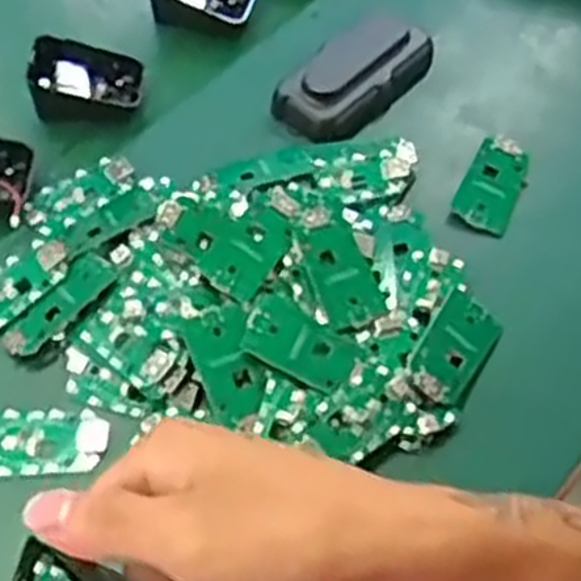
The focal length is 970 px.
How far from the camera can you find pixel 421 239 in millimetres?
526

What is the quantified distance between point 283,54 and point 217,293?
0.660 feet

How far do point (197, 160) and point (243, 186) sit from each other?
6.1cm

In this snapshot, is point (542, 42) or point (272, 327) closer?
point (272, 327)

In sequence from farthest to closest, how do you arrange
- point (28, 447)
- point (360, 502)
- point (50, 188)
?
point (50, 188) → point (28, 447) → point (360, 502)

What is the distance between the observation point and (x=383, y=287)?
20.25 inches

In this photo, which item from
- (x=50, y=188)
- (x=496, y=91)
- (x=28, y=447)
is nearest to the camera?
(x=28, y=447)

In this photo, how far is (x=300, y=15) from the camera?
62.0cm

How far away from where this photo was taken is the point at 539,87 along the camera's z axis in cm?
61.4

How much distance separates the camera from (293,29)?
2.033 ft

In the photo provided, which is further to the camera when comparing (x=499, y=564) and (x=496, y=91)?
(x=496, y=91)

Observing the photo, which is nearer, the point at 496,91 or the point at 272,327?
the point at 272,327

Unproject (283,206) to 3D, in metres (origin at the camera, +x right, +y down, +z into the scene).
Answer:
(-0.004, -0.045, 0.516)

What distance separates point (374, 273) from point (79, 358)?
15.7 centimetres

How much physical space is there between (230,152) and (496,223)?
0.162 meters

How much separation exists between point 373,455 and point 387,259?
0.106 m

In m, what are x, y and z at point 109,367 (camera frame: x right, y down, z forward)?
(-0.089, 0.037, 0.486)

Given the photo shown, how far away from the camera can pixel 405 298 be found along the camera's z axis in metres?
0.507

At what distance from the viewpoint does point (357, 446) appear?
1.527ft

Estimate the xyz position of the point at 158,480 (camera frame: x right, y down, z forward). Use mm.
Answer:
(-46, 64, 344)

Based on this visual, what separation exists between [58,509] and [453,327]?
0.234 meters

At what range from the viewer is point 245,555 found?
31.6 cm
